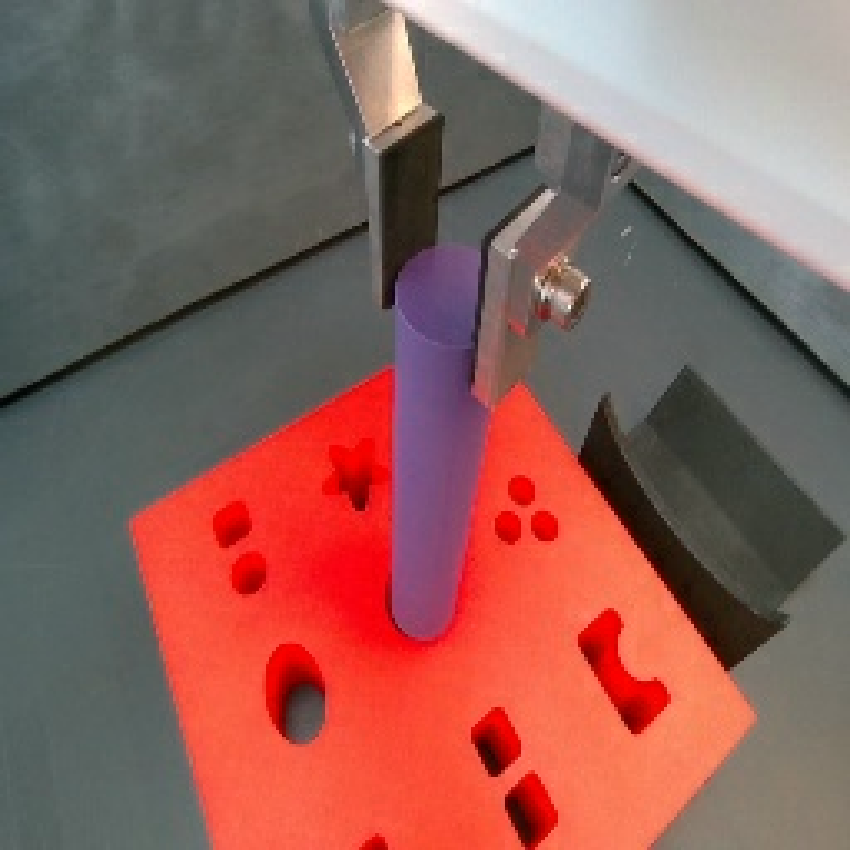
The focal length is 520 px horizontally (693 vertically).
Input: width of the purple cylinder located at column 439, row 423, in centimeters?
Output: My estimate is 2.8 cm.
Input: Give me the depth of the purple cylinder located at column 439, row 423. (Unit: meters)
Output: 0.157 m from the camera.
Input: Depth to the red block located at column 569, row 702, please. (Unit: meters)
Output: Around 0.241 m.
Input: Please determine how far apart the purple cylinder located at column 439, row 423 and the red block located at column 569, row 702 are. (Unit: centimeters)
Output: Looks like 14.3 cm.
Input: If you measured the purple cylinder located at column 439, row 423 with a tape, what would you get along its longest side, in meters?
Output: I'd say 0.144 m.
